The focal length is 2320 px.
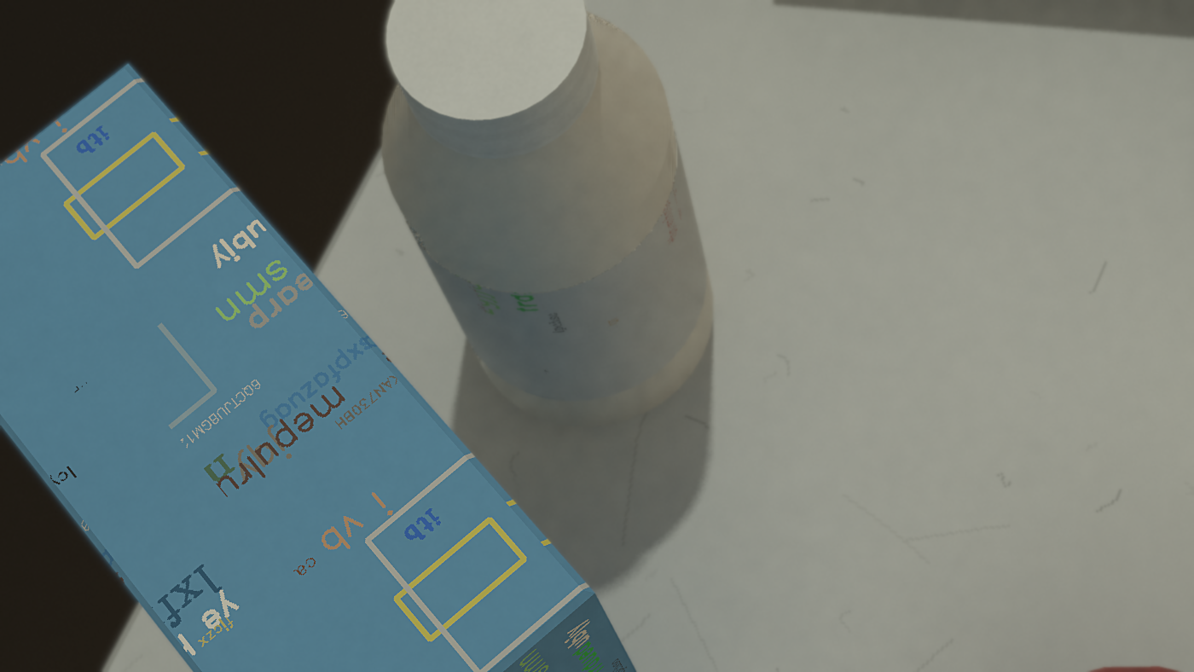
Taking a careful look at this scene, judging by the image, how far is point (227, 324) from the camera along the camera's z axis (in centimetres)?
25.5

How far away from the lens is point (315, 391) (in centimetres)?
25.1

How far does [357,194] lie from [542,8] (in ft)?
0.424

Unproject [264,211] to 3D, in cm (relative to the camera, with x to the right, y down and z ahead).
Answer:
(-12.6, -4.8, 88.4)

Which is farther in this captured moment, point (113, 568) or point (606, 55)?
point (606, 55)

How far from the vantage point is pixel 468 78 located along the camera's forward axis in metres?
0.339

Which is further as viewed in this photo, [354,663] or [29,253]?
[29,253]

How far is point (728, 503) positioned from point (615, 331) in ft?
0.161

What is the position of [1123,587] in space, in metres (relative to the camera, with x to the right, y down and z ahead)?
(0.093, 0.045, 0.412)

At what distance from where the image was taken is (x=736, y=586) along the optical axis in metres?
0.422

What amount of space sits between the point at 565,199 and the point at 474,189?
0.046ft

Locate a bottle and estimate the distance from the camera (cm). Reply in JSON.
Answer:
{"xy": [548, 202], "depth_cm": 35.7}

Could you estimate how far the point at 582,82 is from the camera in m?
0.344

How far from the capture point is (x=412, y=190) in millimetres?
366

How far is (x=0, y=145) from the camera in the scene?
2.287 feet

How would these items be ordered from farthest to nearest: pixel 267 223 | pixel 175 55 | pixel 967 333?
pixel 175 55, pixel 967 333, pixel 267 223

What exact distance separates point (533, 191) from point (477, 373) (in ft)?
0.312

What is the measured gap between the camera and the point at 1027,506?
0.420 m
